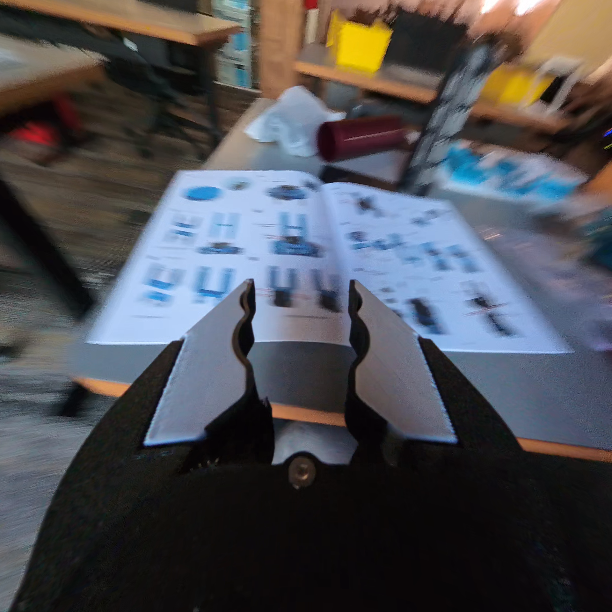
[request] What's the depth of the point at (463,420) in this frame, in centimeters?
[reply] Estimated at 7 centimeters.
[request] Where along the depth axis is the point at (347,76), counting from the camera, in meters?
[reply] Estimated at 1.07 meters.
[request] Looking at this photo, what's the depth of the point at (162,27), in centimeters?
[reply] Roughly 102 centimeters from the viewpoint.
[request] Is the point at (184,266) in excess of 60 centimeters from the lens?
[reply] No
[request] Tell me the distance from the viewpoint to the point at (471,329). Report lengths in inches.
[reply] Its depth is about 10 inches.
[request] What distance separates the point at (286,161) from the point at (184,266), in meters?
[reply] I get 0.29 meters.
